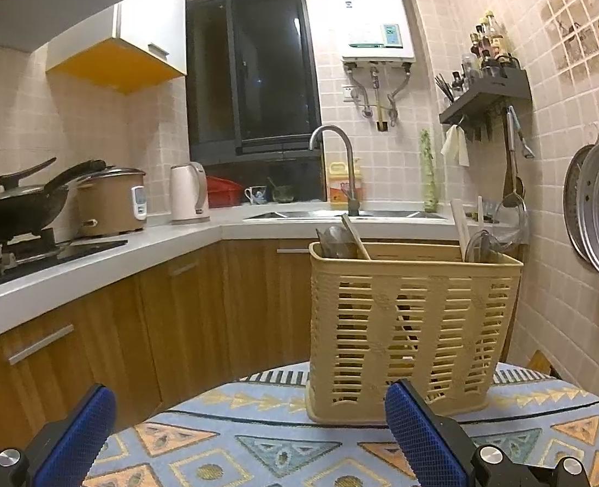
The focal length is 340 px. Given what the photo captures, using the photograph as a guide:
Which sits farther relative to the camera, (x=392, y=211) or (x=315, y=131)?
(x=392, y=211)

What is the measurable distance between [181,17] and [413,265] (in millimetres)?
1636

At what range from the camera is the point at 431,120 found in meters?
1.47

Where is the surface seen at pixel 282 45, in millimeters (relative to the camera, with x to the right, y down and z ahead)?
(-51, -1069, 1579)

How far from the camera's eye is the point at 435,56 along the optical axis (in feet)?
4.20

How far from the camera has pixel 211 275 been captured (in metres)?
1.04

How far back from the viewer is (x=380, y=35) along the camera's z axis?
1323 millimetres

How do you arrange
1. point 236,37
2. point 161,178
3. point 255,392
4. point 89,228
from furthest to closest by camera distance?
point 236,37 → point 161,178 → point 89,228 → point 255,392

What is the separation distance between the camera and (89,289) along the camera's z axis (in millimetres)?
498

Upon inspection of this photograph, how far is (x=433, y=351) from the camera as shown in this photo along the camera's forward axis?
254mm

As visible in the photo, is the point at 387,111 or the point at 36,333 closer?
the point at 36,333

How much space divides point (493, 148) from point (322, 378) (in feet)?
4.11

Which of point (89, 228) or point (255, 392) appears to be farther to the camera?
point (89, 228)

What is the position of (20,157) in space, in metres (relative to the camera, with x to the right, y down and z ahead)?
(-0.919, -0.341, 0.824)

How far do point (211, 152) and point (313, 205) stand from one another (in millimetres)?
623

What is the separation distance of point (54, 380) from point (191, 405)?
0.32m

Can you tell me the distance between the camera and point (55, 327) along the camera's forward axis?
0.42 metres

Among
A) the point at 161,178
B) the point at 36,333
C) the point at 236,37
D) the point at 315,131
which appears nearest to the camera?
the point at 36,333

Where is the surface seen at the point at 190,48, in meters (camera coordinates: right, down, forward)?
(-0.581, -1.174, 1.661)

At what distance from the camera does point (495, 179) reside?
113.6 cm

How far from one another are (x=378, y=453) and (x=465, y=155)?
3.612 ft

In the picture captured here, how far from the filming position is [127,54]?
3.285 ft
